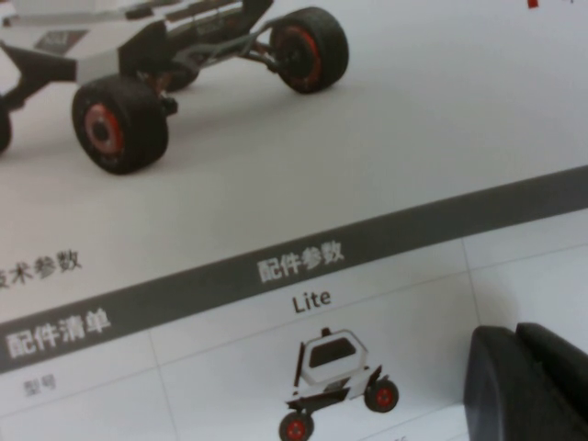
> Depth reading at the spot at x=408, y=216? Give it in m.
0.114 meters.
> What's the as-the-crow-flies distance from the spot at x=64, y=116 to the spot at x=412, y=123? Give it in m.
0.068 meters.
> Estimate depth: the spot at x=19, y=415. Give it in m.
0.105 meters.
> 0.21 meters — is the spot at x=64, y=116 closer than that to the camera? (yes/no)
Yes.
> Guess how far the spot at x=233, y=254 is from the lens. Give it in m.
0.110 meters.
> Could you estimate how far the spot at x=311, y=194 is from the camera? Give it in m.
0.111 meters.
